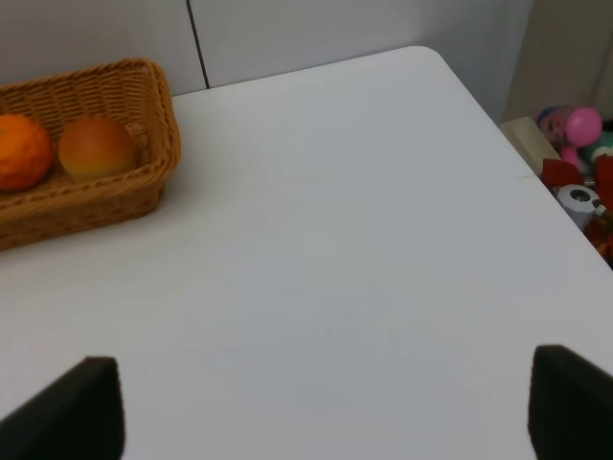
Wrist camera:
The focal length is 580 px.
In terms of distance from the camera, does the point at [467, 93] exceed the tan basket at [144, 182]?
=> Yes.
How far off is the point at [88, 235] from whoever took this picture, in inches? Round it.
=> 21 in.
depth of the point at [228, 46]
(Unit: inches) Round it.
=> 26 in.
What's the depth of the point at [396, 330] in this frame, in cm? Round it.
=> 44 cm.
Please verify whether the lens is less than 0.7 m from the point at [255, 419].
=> Yes.
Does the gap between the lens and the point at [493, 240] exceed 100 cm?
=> No.
